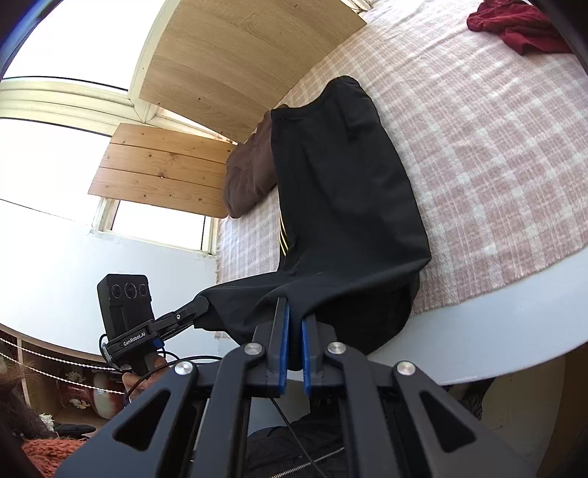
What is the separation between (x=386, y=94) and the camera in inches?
9.37

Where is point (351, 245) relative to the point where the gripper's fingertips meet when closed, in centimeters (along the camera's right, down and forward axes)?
(5.9, -3.8, 10.7)

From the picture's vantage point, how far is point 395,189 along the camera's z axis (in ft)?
0.675

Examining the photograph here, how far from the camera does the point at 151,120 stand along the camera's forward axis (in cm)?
53.5

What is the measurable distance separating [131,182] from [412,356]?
0.756 meters

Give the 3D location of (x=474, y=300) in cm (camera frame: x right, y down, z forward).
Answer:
(14.6, 4.3, 13.7)

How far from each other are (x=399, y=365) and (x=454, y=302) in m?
0.126

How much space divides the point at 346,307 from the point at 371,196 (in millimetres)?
126

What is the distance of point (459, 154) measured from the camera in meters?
0.161

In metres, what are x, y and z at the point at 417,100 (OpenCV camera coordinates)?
(0.147, -0.175, 0.199)

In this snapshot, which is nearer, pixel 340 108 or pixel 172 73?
pixel 340 108

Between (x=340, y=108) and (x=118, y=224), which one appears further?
(x=118, y=224)

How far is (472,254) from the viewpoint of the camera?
0.478 ft

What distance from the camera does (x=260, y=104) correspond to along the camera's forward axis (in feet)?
1.742

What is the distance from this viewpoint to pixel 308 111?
0.312 metres

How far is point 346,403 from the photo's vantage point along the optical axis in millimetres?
58

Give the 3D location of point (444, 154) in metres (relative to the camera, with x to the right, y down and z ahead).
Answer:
(0.148, -0.090, 0.174)

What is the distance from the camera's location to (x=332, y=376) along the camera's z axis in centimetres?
6.9

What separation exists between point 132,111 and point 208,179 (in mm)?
377

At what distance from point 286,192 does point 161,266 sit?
0.471 m

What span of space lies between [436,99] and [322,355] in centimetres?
27.6

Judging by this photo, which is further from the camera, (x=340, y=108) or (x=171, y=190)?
(x=171, y=190)

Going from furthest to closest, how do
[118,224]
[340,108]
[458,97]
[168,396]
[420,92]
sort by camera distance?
[118,224]
[340,108]
[420,92]
[458,97]
[168,396]

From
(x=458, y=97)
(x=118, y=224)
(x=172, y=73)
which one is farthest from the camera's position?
(x=118, y=224)

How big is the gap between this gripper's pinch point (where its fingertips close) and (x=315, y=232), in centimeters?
15.8

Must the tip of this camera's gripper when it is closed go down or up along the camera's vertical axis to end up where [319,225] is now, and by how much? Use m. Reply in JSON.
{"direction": "up", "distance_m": 0.063}

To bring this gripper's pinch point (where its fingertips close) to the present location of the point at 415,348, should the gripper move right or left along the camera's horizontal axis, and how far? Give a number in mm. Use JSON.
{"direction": "right", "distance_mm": 108}
